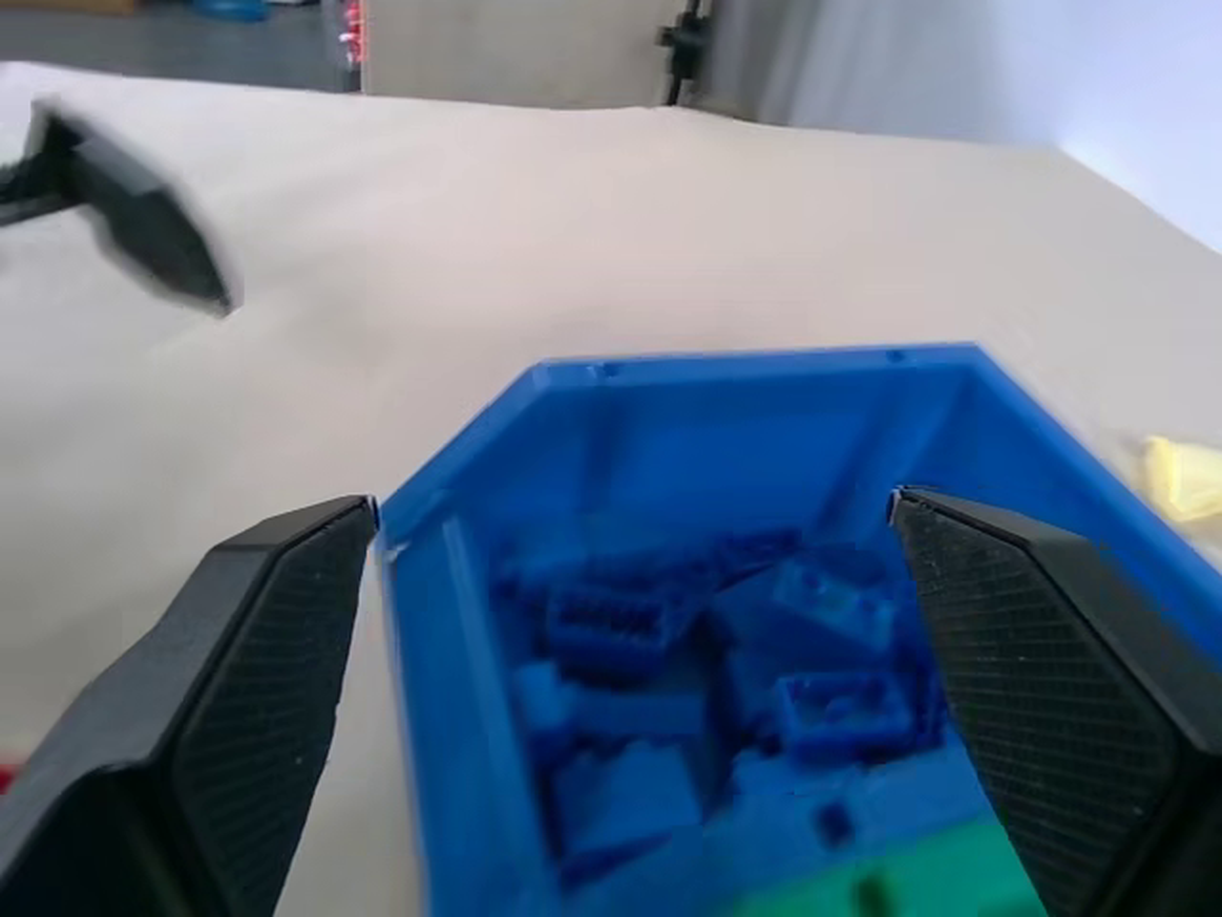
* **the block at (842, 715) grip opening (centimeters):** 2.1
